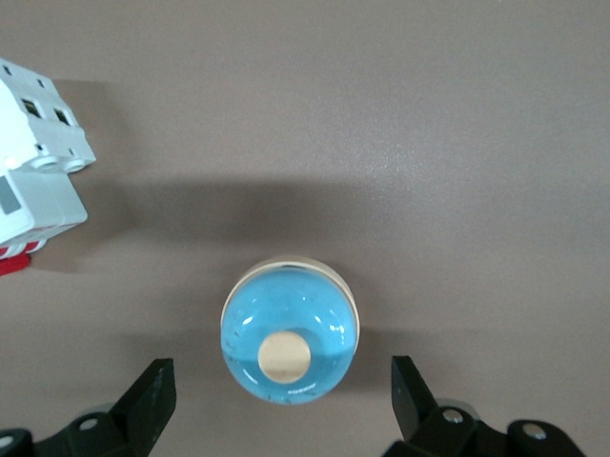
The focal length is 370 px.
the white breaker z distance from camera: 142 mm
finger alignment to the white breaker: left: 91 mm; up: 94 mm
